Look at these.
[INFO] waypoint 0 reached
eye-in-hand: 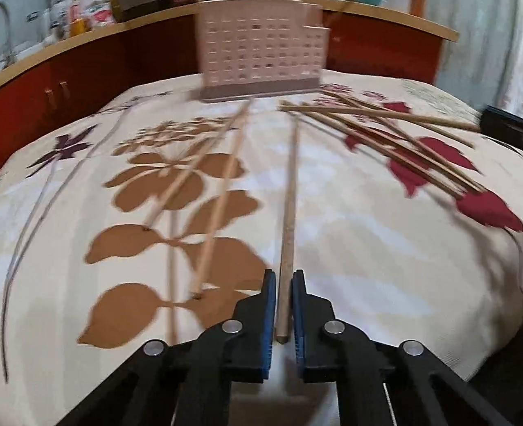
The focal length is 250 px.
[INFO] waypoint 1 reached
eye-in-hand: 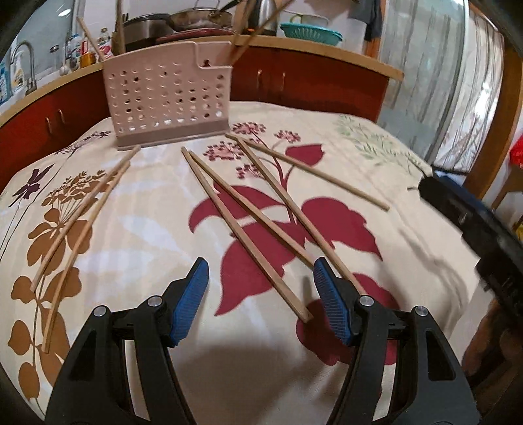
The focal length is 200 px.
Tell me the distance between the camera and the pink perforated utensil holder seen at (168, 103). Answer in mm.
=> 223mm.
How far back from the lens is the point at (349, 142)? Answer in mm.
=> 321mm.
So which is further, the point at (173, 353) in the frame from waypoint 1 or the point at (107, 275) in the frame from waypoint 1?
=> The point at (107, 275) in the frame from waypoint 1.
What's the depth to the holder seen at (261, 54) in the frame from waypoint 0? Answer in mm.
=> 291mm.
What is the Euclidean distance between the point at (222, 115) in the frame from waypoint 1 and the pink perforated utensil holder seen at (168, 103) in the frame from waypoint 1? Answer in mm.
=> 82mm.
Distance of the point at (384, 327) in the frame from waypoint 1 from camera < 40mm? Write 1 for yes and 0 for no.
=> 0
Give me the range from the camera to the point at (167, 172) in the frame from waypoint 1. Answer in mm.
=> 211mm.
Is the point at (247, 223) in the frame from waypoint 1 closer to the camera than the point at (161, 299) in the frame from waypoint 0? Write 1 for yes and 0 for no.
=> 0
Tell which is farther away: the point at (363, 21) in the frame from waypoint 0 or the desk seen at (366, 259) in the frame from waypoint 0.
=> The point at (363, 21) in the frame from waypoint 0.
